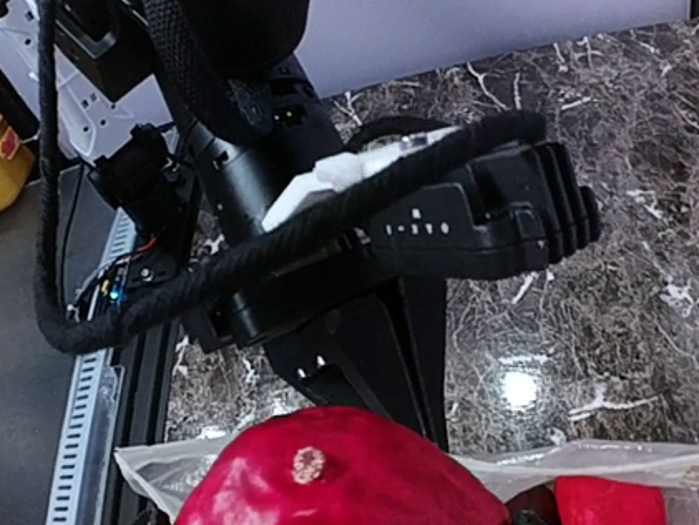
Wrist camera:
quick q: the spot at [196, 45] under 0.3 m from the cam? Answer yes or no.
yes
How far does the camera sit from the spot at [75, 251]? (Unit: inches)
26.8
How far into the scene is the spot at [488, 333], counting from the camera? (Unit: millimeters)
452
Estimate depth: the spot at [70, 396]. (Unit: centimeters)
53.3
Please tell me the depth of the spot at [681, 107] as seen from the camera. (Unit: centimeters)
53.7
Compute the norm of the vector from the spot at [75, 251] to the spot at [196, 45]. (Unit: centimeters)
61.6
